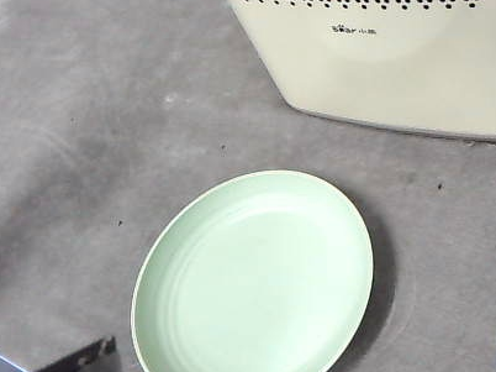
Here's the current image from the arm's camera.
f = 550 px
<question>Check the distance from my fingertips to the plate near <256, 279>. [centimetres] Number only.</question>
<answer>31.0</answer>
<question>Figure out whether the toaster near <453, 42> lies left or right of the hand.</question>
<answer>right</answer>
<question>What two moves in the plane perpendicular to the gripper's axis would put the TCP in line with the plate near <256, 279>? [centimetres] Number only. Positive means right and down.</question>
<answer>(-4.8, 11.3)</answer>
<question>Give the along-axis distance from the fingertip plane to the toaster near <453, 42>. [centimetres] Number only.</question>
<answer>24.5</answer>
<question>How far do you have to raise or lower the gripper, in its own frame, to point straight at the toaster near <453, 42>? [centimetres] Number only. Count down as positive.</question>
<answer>-6.4</answer>
